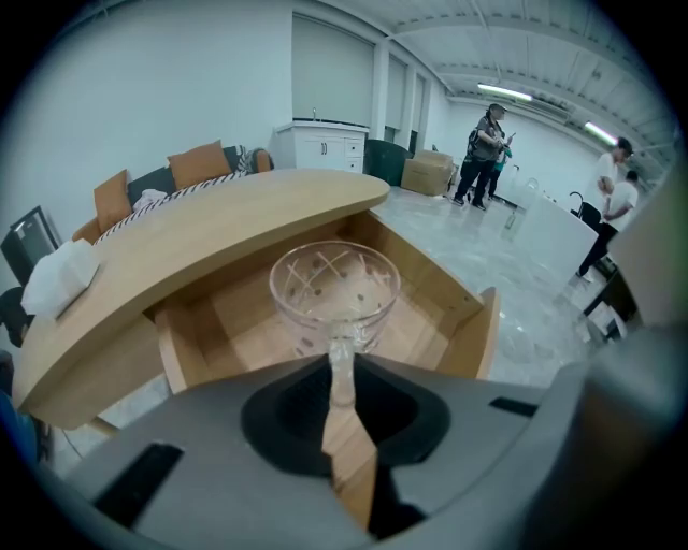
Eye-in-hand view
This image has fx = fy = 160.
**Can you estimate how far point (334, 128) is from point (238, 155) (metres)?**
About 1.04m.

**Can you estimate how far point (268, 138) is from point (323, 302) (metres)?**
About 2.16m.

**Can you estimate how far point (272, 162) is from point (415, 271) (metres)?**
About 1.45m.

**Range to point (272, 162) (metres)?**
About 1.13m.

